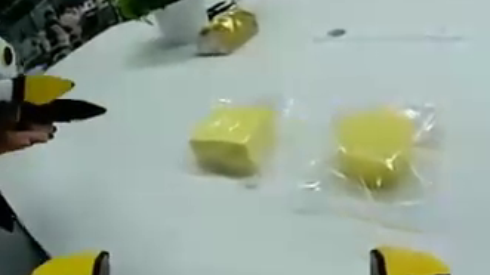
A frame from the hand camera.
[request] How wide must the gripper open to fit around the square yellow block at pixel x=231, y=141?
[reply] I'd put it at 10.0 centimeters.
